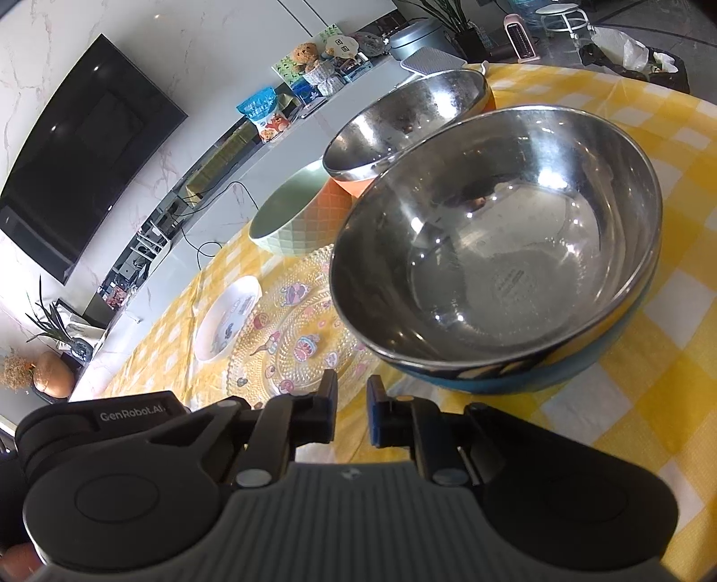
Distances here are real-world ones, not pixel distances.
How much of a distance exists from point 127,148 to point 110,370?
1.23 m

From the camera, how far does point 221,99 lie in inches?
49.45

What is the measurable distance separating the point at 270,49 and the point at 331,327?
156.9cm

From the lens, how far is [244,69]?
1.21 meters

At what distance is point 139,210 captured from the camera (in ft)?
4.63

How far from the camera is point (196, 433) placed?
0.240ft

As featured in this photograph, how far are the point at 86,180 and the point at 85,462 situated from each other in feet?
5.72

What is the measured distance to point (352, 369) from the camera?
0.18 m

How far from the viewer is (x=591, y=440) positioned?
3.61 inches

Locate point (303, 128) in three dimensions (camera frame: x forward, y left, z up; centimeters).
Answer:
(125.7, 20.7, 71.8)

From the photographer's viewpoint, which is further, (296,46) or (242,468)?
(296,46)

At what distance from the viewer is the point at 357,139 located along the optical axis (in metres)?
0.23

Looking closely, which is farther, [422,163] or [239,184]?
[239,184]

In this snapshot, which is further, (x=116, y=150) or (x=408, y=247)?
(x=116, y=150)

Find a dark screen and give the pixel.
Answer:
[75,165]

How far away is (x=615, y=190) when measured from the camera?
0.08 meters

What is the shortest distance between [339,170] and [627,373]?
193 mm

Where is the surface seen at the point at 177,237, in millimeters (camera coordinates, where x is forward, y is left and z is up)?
(1390, 812, 294)
